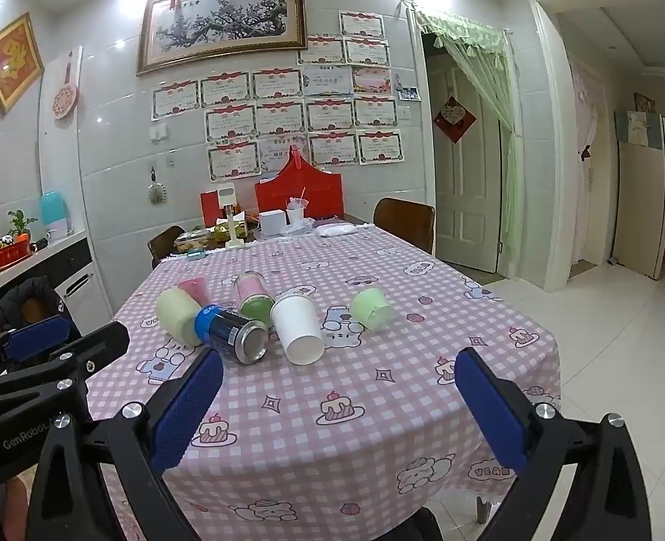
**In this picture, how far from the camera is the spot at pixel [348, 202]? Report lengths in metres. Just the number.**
1.62

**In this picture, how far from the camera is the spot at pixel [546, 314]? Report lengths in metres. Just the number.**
1.59

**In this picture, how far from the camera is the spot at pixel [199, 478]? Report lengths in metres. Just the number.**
0.22

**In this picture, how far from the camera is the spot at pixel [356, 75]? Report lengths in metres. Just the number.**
1.38

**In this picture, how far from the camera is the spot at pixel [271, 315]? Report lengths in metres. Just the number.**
0.43

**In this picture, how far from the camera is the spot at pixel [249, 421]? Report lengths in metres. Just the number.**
0.29

